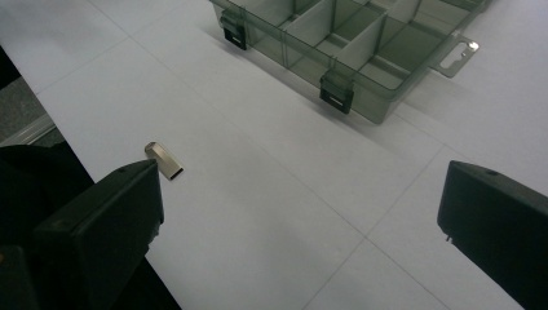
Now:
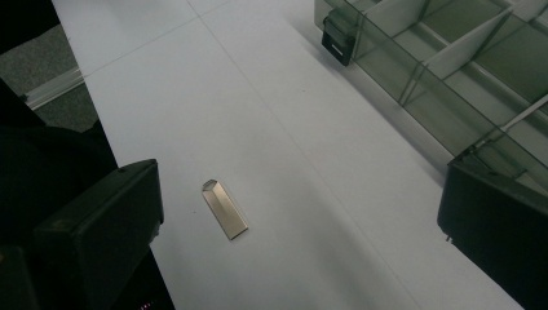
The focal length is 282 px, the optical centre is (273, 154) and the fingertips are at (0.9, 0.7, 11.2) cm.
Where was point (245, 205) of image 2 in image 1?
[179, 154]
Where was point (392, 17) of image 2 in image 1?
[268, 10]
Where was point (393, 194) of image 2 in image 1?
[287, 125]
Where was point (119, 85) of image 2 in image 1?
[69, 94]
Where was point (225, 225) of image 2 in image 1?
[164, 169]
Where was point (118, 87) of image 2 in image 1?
[68, 95]
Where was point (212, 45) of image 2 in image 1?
[143, 54]
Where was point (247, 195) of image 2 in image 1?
[180, 147]
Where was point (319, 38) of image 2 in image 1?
[223, 34]
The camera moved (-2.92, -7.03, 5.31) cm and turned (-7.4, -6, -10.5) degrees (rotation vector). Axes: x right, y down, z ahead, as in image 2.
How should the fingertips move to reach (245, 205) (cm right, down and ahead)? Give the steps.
Match in image 1: (179, 154)
Lens distortion: small
Without the rotation = (179, 154) rotated by (7.4, 6, 10.5) degrees = (215, 104)
Shift in y = 104 - 205 = -101 px
Pixels from centre = 104 - 154 = -50 px
Depth = (focal length * move down - pixels from centre * move ahead) / shift = (282 * (-7.03) - (-50) * 5.31) / (-101) = (-1982.46 - (-265.5)) / (-101) = -1716.96 / (-101) = 17.0 cm
Right of the camera = (x - centre x) * depth / focal length = (245 - 273) * 17.0 / 282 = -1.7 cm
Down from the camera = (y - centre y) * depth / focal length = (205 - 154) * 17.0 / 282 = 3.1 cm
Offset = (right, down, depth) - fingertips = (-1.7, 3.1, 17.0) - (0.9, 0.7, 11.2) = (-2.6, 2.4, 5.8) cm
If I closed now, would that point be between the fingertips? no
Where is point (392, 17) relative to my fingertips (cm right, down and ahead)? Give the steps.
Match in image 1: (268, 10)
Lens distortion: small
Without the rotation = (268, 10) rotated by (7.4, 6, 10.5) degrees = (331, -36)
Shift in x = 331 - 392 = -61 px
Pixels from centre = 331 - 273 = 58 px
Depth = (focal length * move right - pixels from centre * move ahead) / shift = (282 * (-2.92) - 58 * 5.31) / (-61) = (-823.44 - 307.98) / (-61) = -1131.42 / (-61) = 18.5 cm
Right of the camera = (x - centre x) * depth / focal length = (392 - 273) * 18.5 / 282 = 7.8 cm
Down from the camera = (y - centre y) * depth / focal length = (17 - 154) * 18.5 / 282 = -9.0 cm
Offset = (right, down, depth) - fingertips = (7.8, -9.0, 18.5) - (0.9, 0.7, 11.2) = (6.9, -9.7, 7.3) cm
If I closed now, would that point be between the fingertips? no
